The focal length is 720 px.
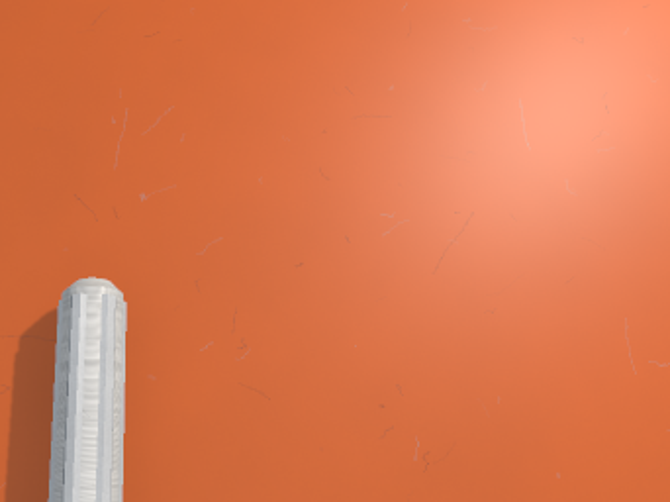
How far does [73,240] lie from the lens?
7.37 inches

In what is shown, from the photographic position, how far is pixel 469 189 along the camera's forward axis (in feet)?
0.724

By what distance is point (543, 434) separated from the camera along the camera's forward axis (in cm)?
19.9

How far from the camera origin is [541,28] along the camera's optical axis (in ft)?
0.817

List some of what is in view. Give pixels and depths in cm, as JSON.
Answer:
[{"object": "screwdriver", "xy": [87, 453], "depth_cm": 15.6}]

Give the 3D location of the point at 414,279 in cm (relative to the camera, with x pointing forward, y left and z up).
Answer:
(20.6, -2.2, -0.8)

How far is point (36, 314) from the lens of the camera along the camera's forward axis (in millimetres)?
179

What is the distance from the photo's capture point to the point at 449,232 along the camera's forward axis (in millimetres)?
214

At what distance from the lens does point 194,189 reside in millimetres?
200

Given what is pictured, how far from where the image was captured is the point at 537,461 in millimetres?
196

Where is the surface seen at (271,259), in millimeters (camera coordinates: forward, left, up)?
(198, 18, -2)
